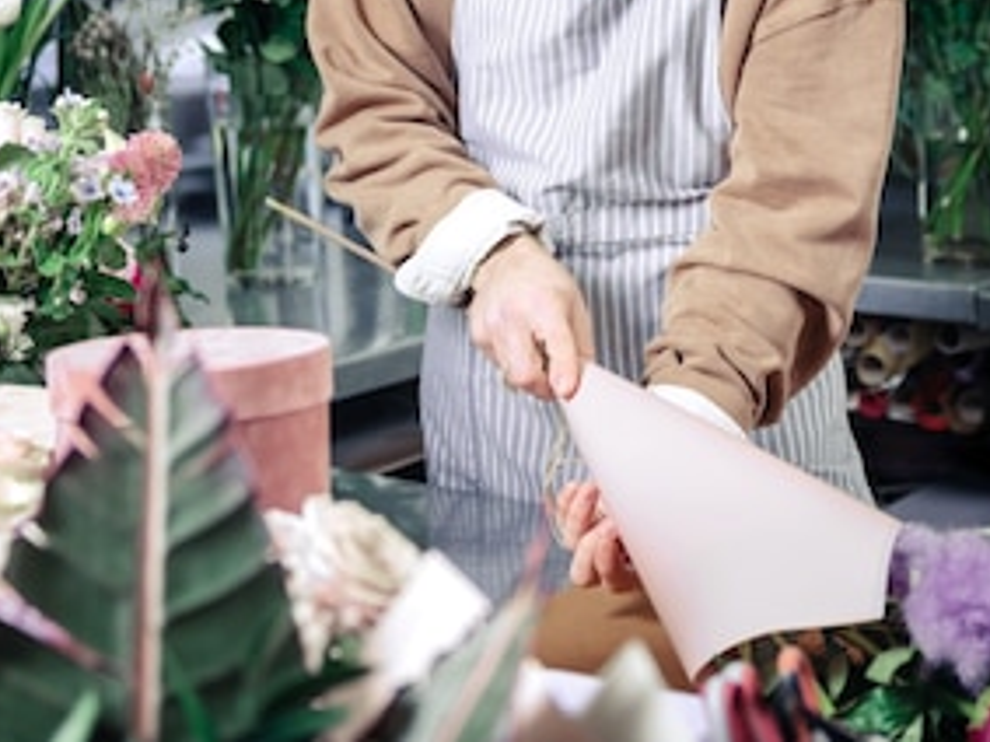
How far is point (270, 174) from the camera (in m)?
3.016
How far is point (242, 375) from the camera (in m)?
1.376
